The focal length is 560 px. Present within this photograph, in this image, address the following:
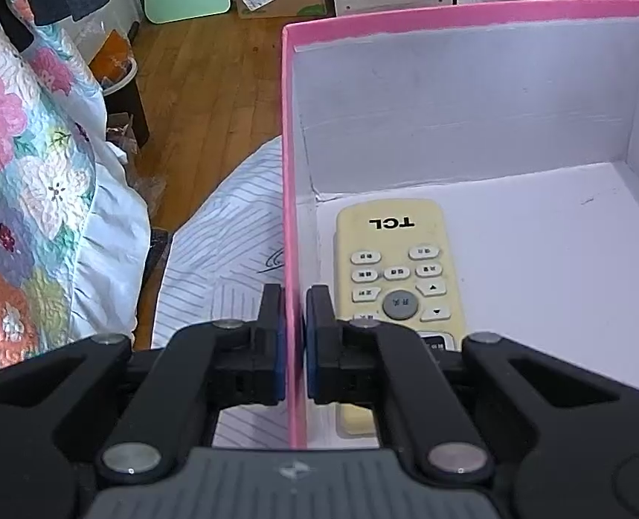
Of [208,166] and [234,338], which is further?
[208,166]

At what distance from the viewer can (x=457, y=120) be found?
0.920 ft

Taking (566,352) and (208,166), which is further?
(208,166)

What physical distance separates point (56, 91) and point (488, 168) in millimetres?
916

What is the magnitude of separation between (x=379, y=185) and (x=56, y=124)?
31.75 inches

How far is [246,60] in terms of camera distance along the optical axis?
6.077 feet

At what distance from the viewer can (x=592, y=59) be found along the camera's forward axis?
0.26 metres

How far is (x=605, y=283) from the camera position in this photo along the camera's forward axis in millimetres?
254

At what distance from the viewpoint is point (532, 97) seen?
27.1 cm

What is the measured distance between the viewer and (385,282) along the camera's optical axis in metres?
0.26

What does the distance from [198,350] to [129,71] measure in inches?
59.78

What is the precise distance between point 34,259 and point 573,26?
0.89 metres

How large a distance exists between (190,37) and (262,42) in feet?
1.08

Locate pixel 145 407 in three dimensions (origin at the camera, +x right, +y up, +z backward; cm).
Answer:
(-2.4, -2.1, -7.3)

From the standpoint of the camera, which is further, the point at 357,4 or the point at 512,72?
the point at 357,4

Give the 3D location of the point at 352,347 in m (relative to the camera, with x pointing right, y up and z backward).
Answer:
(0.006, -0.017, -0.108)

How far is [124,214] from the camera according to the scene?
1074mm

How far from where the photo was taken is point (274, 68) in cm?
179.0

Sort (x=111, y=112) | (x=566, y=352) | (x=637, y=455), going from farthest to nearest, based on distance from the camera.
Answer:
(x=111, y=112) > (x=566, y=352) > (x=637, y=455)

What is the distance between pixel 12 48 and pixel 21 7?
0.07m

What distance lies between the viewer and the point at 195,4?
211.5 cm

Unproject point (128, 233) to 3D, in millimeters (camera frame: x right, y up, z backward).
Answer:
(-387, 47, -1086)

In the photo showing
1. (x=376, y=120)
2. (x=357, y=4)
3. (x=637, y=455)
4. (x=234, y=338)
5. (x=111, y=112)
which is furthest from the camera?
(x=357, y=4)
